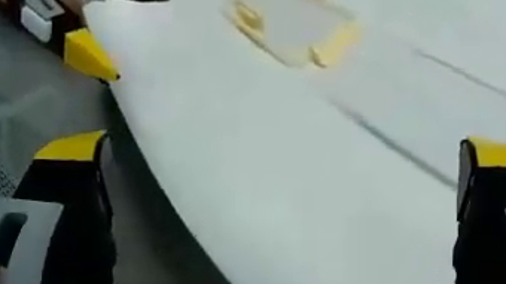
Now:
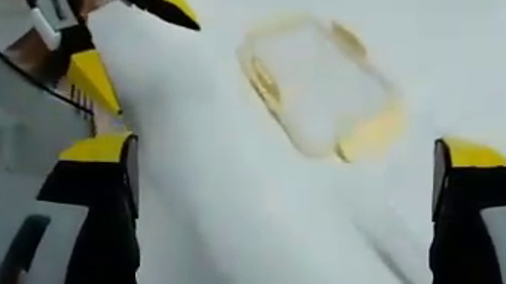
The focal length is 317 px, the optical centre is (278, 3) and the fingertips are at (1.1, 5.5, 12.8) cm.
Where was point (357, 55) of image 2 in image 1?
out of view
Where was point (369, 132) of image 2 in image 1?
[338, 46]
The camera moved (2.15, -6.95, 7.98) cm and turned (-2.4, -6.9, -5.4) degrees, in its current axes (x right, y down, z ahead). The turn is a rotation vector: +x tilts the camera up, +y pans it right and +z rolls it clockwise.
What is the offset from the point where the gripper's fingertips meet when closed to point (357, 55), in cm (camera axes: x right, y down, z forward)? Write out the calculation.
Same point in image 1: out of view, so can't triangulate
Depth ~ 32.4 cm
Right of the camera ~ 8.4 cm
Down from the camera ~ 5.5 cm
From the fingertips = (right, down, depth) - fingertips = (8.4, 5.5, 32.4) - (1.1, 5.5, 12.8) = (7.3, 0.0, 19.6) cm
Between the fingers? no
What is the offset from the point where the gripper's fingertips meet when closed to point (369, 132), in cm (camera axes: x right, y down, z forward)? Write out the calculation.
Same point in image 1: (338, 46)
Lens distortion: too large to triangulate
Depth ~ 24.2 cm
Right of the camera ~ 7.6 cm
Down from the camera ~ 10.8 cm
From the fingertips = (right, down, depth) - fingertips = (7.6, 10.8, 24.2) - (1.1, 5.5, 12.8) = (6.5, 5.3, 11.4) cm
Between the fingers? no
